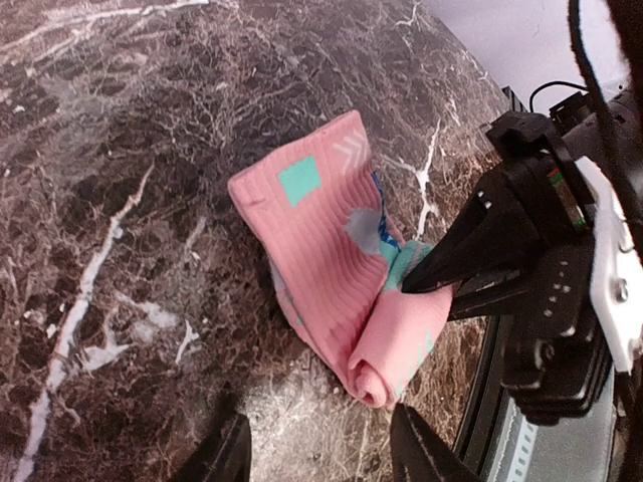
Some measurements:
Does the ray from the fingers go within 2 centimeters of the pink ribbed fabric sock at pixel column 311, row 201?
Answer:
no
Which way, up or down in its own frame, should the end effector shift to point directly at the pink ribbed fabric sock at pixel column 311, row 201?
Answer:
It's up.
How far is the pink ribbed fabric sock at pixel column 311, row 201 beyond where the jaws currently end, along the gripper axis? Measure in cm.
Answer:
8.4 centimeters in the pointing direction.
